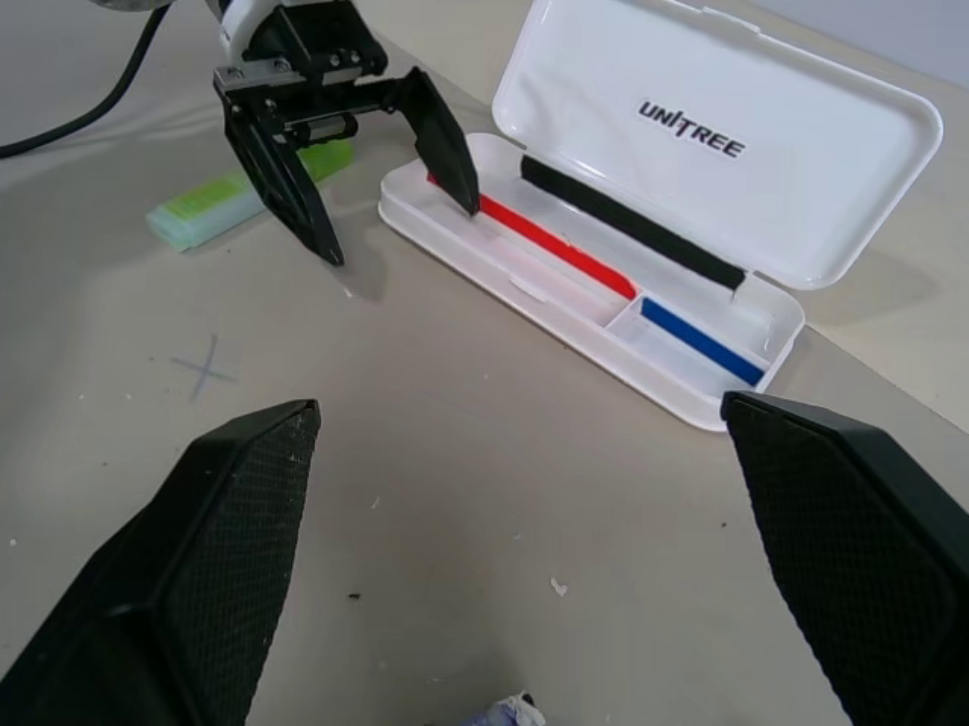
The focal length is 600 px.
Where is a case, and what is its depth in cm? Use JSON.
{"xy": [765, 152], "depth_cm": 27.8}
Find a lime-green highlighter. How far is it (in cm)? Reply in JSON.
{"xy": [193, 218], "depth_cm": 26.3}
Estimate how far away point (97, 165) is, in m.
0.302
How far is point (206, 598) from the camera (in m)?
0.061
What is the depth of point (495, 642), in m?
0.174
